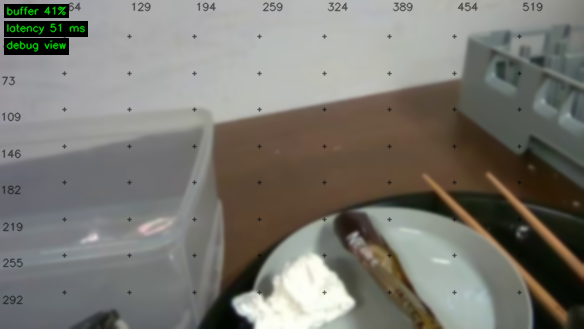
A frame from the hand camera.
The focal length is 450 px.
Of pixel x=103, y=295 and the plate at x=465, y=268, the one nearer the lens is pixel x=103, y=295.
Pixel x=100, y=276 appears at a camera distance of 24.8 centimetres.
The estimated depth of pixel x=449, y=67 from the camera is 70.7 centimetres.
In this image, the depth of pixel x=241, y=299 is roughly 28.6 centimetres.
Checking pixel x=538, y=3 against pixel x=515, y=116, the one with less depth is pixel x=515, y=116.
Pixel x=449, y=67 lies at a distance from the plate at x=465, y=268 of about 46.4 centimetres.
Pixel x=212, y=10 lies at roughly 57.5 centimetres from the camera.
